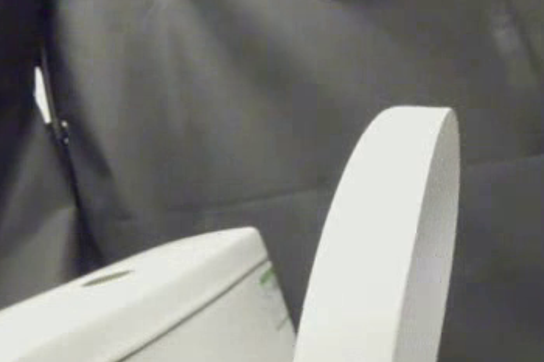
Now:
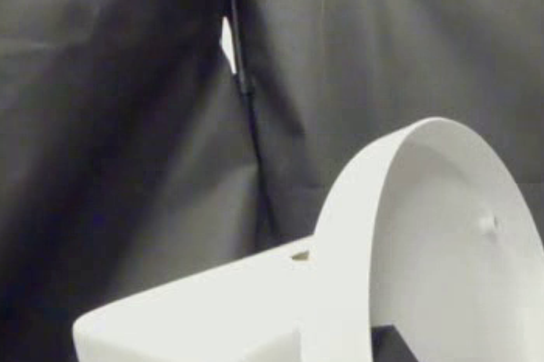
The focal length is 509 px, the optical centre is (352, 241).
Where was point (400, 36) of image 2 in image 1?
[192, 67]
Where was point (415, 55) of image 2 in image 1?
[210, 83]
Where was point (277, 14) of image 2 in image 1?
[81, 60]
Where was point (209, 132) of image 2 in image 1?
[28, 181]
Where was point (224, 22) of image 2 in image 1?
[37, 73]
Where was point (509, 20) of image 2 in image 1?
[292, 39]
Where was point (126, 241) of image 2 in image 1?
out of view
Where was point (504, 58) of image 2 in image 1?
[289, 75]
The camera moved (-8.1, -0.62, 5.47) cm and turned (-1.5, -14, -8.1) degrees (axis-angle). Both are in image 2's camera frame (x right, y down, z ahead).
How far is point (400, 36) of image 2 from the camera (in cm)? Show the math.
Match in image 1: (192, 67)
Lens distortion: too large to triangulate
Depth by eye ≈ 61.0 cm
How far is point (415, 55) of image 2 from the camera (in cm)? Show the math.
Match in image 1: (210, 83)
Lens distortion: too large to triangulate
Depth by eye ≈ 61.2 cm
